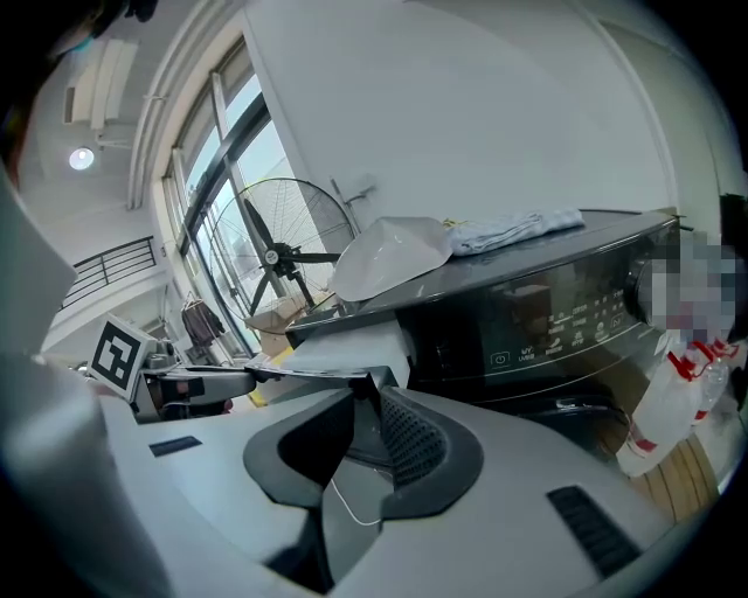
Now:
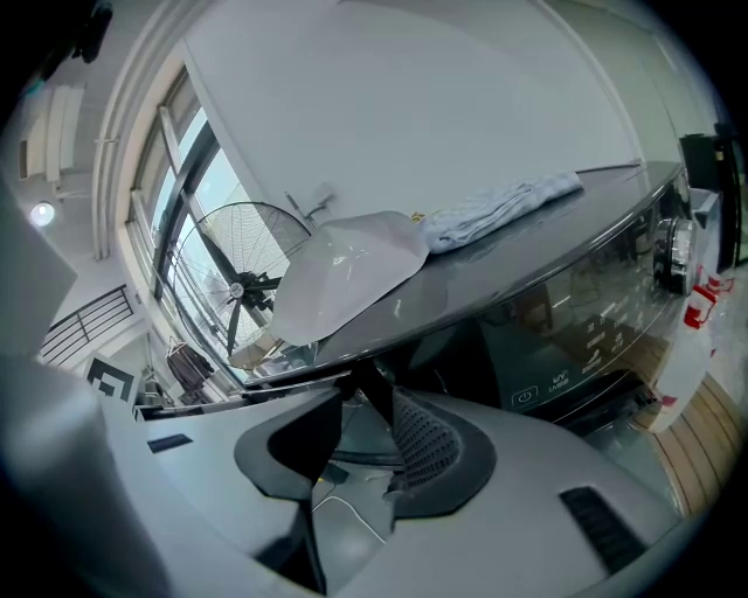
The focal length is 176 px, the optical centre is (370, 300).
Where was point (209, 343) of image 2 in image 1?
[226, 305]
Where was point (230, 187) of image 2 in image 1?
[274, 161]
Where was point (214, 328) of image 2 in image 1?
[234, 291]
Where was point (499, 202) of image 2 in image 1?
[513, 225]
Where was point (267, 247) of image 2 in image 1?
[304, 223]
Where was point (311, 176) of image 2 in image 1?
[356, 165]
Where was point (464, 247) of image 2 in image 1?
[478, 254]
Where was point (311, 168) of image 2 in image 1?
[357, 158]
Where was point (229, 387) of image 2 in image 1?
[236, 349]
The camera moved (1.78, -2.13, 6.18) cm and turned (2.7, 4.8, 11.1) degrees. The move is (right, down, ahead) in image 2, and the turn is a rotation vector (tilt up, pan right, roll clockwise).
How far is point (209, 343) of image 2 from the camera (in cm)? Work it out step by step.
Same point in image 1: (226, 305)
Lens distortion: too large to triangulate
Depth ≈ 206.0 cm
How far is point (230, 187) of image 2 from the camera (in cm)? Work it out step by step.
Same point in image 1: (274, 161)
Lens distortion: too large to triangulate
Depth ≈ 112.8 cm
